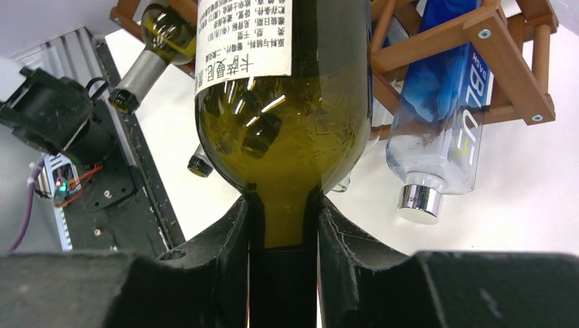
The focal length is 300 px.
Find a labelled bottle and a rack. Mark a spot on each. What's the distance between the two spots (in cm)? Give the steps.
Labelled bottle: pixel (284, 92), depth ≈ 9.6 cm
Rack: pixel (497, 33), depth ≈ 20.8 cm
Offset across the image ≈ 16.5 cm
Depth offset = 20.8 − 9.6 = 11.2 cm
Distance = √(offset across the image² + depth offset²) = √(16.5² + 11.2²) = 19.9 cm
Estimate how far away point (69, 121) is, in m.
0.35
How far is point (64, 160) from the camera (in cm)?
45.5
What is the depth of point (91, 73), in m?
0.54
